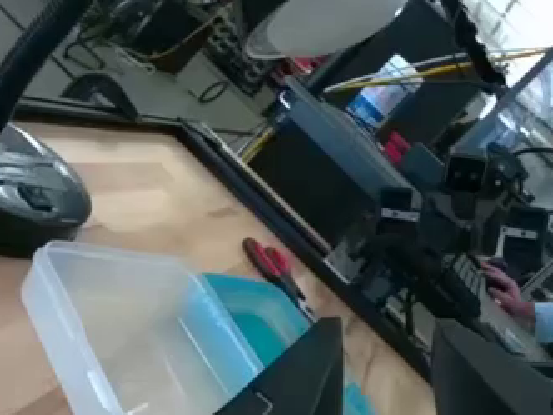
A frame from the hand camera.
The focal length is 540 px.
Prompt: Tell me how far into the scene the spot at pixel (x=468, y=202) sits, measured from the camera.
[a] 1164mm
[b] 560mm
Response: b

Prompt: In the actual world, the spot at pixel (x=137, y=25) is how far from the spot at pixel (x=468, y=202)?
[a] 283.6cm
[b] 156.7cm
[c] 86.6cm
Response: a

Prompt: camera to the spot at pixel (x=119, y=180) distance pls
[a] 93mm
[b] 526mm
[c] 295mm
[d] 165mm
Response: b

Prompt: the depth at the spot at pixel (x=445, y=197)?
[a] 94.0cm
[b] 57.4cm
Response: b

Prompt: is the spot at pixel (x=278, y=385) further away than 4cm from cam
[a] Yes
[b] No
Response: a

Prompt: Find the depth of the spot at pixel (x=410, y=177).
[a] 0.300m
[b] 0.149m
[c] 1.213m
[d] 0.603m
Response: d

